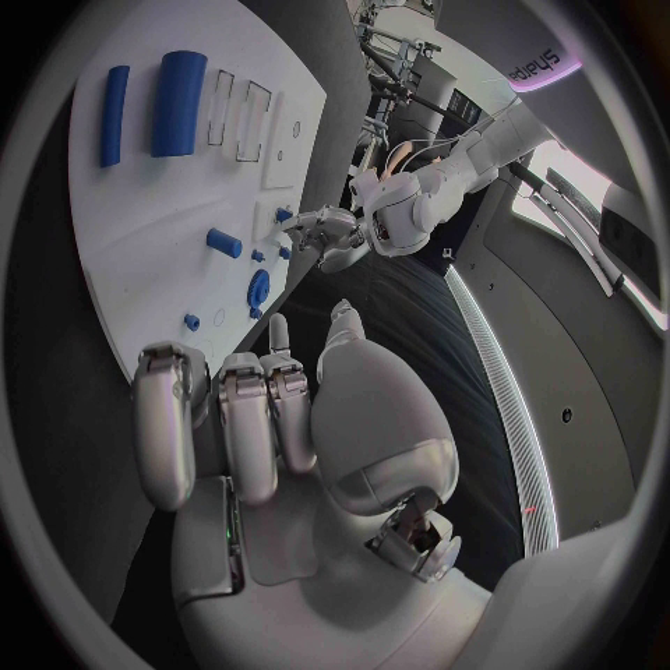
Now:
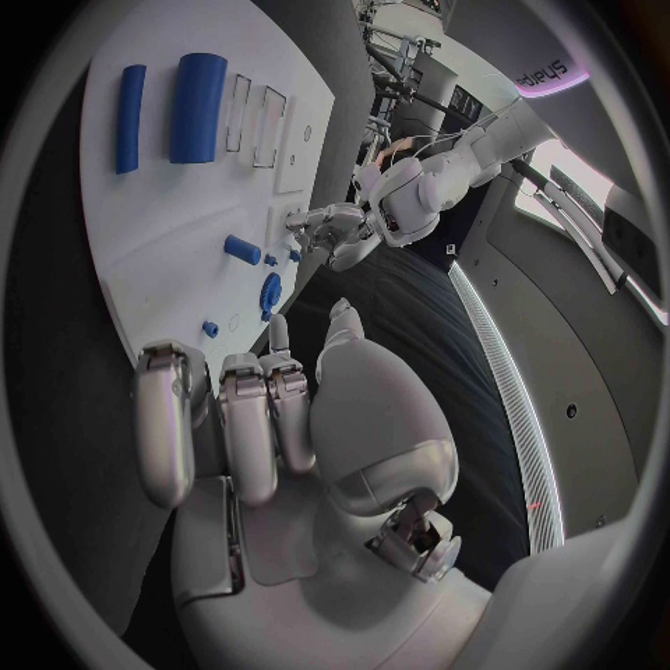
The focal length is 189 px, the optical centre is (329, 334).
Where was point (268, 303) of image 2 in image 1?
[256, 300]
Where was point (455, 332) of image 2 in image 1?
[450, 336]
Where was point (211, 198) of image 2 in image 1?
[194, 192]
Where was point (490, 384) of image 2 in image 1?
[485, 388]
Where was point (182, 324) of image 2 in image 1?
[163, 316]
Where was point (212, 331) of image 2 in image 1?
[193, 324]
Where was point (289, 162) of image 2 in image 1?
[277, 158]
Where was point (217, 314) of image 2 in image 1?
[199, 308]
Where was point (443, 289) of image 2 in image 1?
[439, 292]
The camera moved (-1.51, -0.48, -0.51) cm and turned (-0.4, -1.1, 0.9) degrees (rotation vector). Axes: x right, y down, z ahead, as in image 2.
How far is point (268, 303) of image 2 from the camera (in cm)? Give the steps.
In image 1: (256, 300)
Lens distortion: small
Without the rotation = (256, 300) rotated by (0.4, 1.1, -0.9) degrees = (260, 300)
Parallax in x = 260 - 268 = -8 px, too small to triangulate
Depth by eye ≈ 31.2 cm
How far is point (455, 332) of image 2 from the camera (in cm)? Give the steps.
In image 1: (450, 336)
Lens distortion: too large to triangulate
Depth by eye ≈ 155.7 cm
